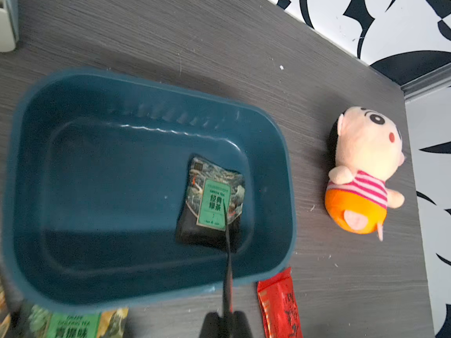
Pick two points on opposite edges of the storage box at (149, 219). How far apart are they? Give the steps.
Real size ≈ 16.3 cm
Edges: (149, 81), (149, 300)
Size in the image = 300 - 81 = 219 px
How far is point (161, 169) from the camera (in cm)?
27.8
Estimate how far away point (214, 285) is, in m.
0.221
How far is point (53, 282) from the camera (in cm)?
19.8
